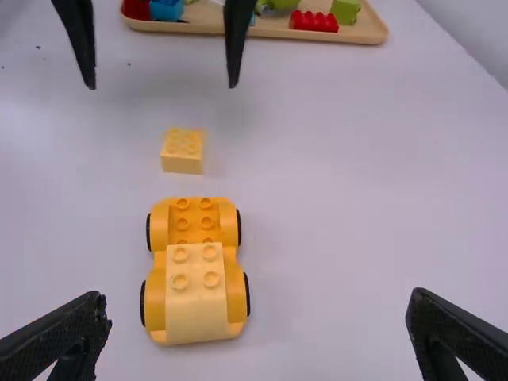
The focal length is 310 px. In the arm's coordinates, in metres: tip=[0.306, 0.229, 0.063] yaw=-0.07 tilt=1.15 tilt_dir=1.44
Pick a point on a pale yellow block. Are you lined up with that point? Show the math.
Pale yellow block: pixel (196, 294)
Going straight down, the gripper lands at: (234, 372)
Offset right in the image ≈ -0.024 m
Offset up in the image ≈ 0.029 m
Image right, in the arm's axes = (cos(yaw), sin(yaw)) = (cos(-0.07), sin(-0.07)) = (0.998, -0.070)
Image up, in the arm's axes = (-sin(yaw), cos(yaw)) = (0.070, 0.998)
Move = offset right × image right + offset up × image up = -0.024 × (0.998, -0.070) + 0.029 × (0.070, 0.998) = (-0.022, 0.031) m
Goal = tip + move = (0.306, 0.229) + (-0.022, 0.031) = (0.284, 0.260) m
Length of the move = √((-0.022)² + 0.031²) = 0.038 m
Lined up (within 0.02 m)? 0.038 ≥ 0.02, so no
